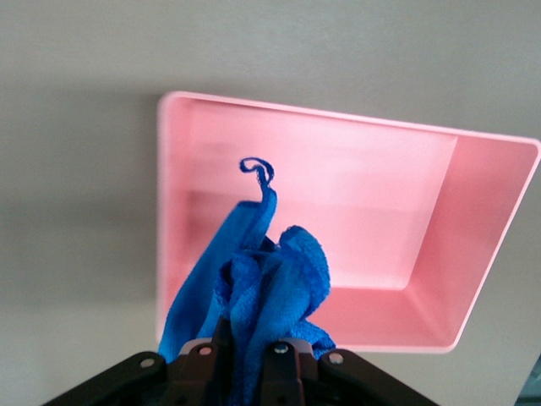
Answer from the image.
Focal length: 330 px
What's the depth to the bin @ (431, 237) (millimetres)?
395

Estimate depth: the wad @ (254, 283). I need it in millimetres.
129

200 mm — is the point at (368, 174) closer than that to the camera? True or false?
False

